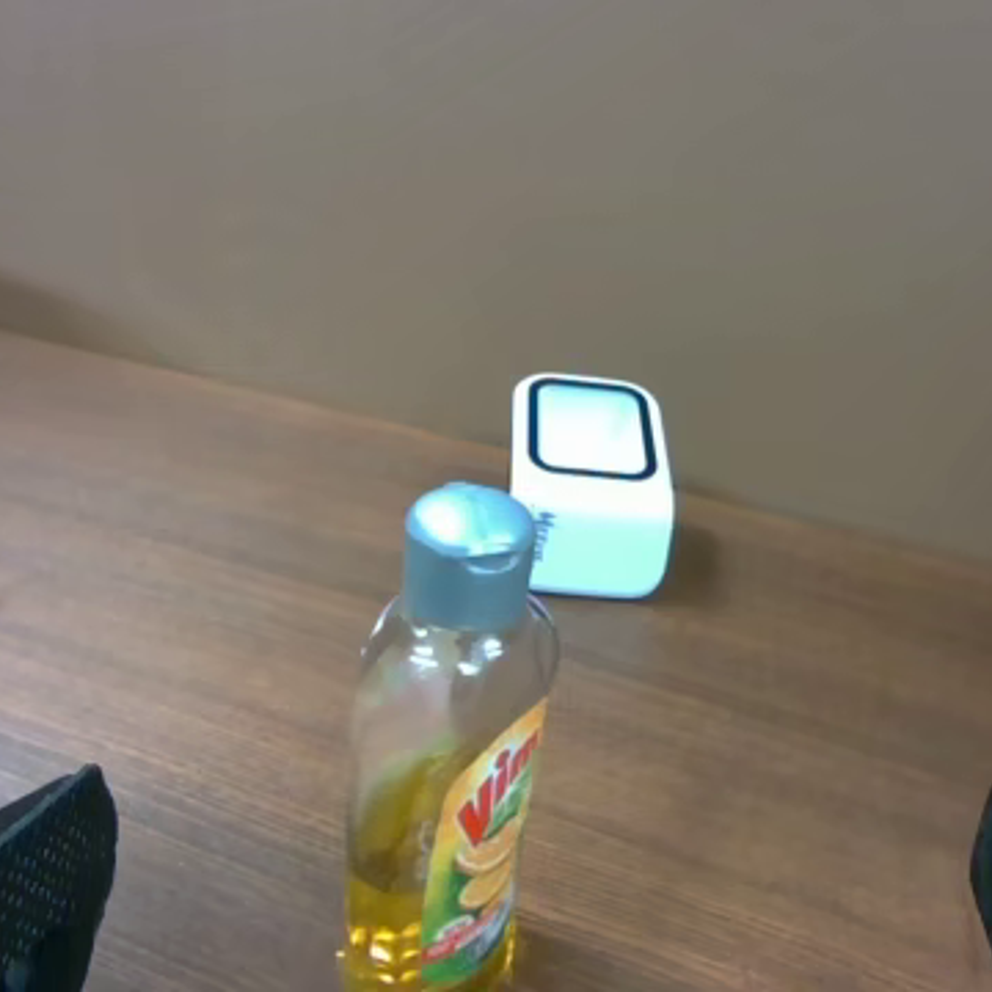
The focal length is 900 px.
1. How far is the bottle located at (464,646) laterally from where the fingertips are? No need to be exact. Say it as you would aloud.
Left: two centimetres.
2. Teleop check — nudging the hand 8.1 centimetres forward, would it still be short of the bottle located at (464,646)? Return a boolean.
True
